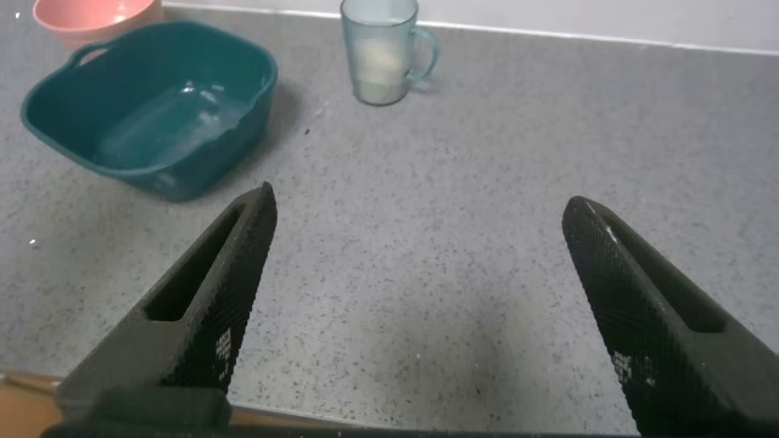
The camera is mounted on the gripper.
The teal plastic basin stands 87 mm high.
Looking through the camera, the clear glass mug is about 398 mm away.
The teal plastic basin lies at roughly 441 mm from the camera.
